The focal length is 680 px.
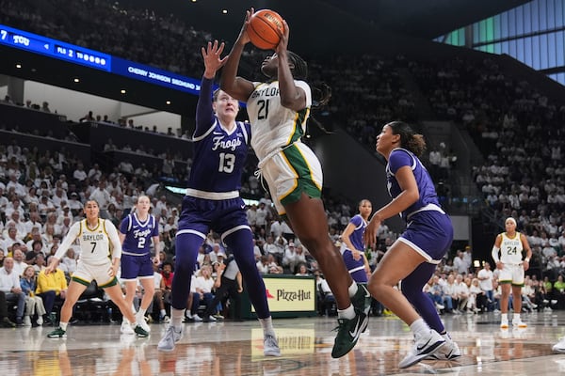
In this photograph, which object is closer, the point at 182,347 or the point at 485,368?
the point at 485,368

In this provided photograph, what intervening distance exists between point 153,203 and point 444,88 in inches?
702

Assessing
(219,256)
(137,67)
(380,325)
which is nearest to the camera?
(380,325)

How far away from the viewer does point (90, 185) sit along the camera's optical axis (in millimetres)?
19484

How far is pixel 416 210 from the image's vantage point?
5012 millimetres

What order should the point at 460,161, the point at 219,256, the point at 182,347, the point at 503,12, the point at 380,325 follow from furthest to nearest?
the point at 503,12 → the point at 460,161 → the point at 219,256 → the point at 380,325 → the point at 182,347

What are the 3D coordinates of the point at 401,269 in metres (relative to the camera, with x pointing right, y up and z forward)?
(0.84, -0.57, 4.77)

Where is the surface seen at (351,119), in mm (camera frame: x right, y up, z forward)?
(3068, 3026, 30156)

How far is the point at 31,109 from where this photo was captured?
23266mm

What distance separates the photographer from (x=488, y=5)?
33375 millimetres

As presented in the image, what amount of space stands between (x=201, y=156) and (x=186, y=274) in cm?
102

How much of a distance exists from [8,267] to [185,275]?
7.66 metres

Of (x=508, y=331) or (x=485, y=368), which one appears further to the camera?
(x=508, y=331)

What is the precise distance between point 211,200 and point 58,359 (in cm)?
174

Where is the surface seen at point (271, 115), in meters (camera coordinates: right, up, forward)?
(-0.08, 0.52, 4.88)

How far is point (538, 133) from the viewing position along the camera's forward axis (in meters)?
30.2

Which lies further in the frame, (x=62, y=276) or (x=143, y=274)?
(x=62, y=276)

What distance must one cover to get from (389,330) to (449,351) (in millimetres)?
5139

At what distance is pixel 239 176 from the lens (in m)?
5.83

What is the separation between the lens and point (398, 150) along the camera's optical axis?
16.5 ft

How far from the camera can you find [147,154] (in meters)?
24.9

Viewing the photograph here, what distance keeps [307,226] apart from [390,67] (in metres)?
29.0

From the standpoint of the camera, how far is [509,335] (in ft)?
28.8
